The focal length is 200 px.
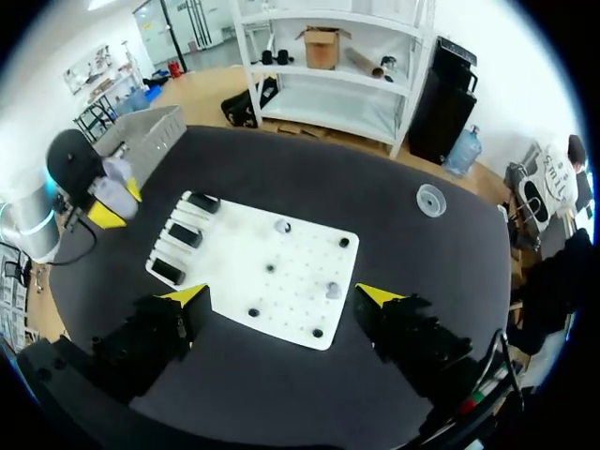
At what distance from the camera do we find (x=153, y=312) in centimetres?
5.8

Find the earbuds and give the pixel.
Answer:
(331, 290)

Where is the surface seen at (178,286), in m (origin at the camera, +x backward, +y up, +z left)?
(-0.244, -0.098, 0.159)

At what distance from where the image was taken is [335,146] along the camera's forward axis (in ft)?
1.174

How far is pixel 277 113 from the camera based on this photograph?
1420 mm

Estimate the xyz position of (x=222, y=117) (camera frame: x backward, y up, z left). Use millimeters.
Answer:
(-1723, 1014, 659)

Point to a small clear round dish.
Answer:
(431, 199)

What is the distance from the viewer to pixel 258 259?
0.256m

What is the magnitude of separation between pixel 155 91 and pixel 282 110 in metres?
2.845

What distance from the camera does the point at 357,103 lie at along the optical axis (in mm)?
1425

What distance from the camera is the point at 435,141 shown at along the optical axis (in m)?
1.105

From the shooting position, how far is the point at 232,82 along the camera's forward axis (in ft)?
7.222

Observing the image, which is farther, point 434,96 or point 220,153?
point 434,96

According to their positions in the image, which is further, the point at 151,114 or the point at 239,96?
the point at 239,96

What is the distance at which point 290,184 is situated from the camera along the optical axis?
320 millimetres

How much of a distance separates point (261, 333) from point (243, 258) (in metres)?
0.102

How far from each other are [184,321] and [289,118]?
1.580m

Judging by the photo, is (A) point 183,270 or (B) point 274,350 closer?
(B) point 274,350

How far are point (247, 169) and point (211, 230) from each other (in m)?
0.131

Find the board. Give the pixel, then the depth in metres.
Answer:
[225,265], 0.254 metres

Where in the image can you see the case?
[113,191]
